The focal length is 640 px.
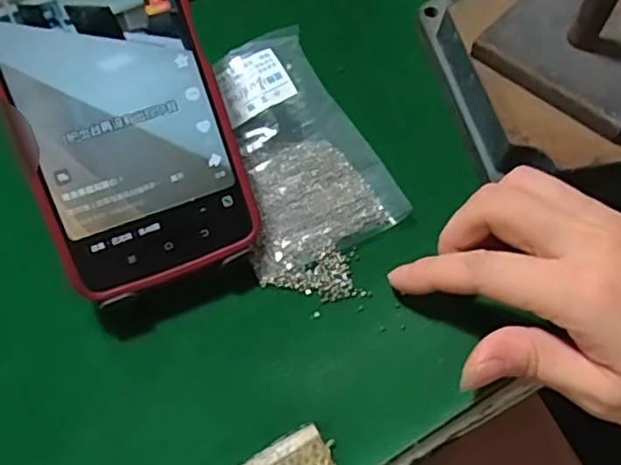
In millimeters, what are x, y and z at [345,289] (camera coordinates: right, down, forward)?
(16, 26, 289)

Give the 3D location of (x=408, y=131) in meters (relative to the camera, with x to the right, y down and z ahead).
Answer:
(0.051, -0.053, 0.337)

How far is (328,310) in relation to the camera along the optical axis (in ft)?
0.933

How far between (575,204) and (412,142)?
100 mm

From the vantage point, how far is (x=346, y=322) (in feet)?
0.927

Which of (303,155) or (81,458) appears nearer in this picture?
(81,458)

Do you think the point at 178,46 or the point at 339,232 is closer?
the point at 178,46

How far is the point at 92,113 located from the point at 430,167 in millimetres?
164

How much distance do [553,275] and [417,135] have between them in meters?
0.126

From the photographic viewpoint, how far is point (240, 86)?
306 mm

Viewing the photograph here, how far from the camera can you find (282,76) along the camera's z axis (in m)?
0.309

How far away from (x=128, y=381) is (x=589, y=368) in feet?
0.592

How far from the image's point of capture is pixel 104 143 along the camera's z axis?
0.834ft

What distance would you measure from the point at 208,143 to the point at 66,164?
0.184ft

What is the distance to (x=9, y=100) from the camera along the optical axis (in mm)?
242

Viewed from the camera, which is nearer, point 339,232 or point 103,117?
point 103,117

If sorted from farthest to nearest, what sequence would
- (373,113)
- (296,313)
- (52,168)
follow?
(373,113)
(296,313)
(52,168)

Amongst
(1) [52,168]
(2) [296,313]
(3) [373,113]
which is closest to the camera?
(1) [52,168]

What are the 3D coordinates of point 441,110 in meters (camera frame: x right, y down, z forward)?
(0.069, -0.064, 0.340)

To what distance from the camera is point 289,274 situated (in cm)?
28.9

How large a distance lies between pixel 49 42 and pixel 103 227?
0.240 ft

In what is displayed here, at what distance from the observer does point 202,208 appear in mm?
270

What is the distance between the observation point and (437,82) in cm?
34.8
